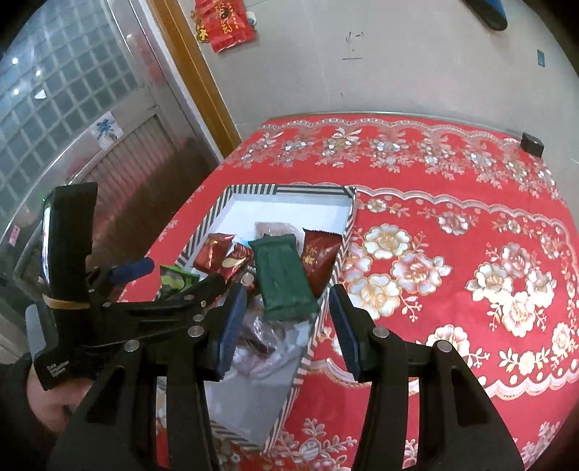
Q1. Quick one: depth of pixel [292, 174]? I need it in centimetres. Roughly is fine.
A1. It's roughly 41 cm from the lens.

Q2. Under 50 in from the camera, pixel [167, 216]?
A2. yes

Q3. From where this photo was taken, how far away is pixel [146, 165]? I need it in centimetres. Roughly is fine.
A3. It's 54 cm away.

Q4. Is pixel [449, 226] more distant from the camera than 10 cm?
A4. yes

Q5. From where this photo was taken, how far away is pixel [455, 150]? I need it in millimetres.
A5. Estimated at 331 mm.

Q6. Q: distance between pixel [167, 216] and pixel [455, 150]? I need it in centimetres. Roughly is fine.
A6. My estimate is 79 cm.

